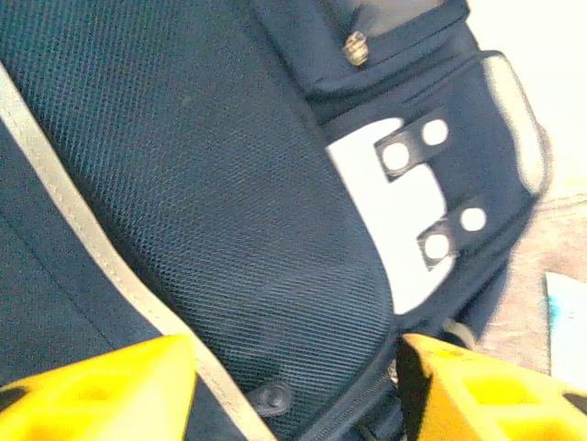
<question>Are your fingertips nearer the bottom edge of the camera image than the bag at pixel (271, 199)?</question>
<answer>yes</answer>
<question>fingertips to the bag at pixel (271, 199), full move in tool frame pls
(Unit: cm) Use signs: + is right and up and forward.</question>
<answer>-1.0, +0.9, +8.4</answer>
